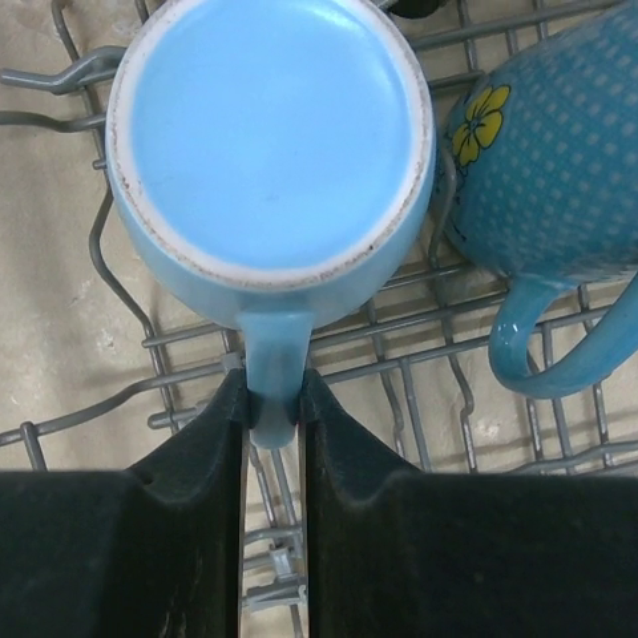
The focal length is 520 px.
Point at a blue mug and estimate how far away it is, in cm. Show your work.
Location: (273, 136)
Edge pixels: (125, 223), (420, 223)
Apparent size = 420 - 125 = 295 px
Real size ≈ 5.5 cm
Depth = focal length × real size / apparent size = 520 × 5.5 / 295 = 9.7 cm
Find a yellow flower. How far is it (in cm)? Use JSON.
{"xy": [476, 133], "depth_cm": 16.3}
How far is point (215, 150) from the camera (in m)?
0.091
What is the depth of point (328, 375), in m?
0.213
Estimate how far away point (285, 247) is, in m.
0.093
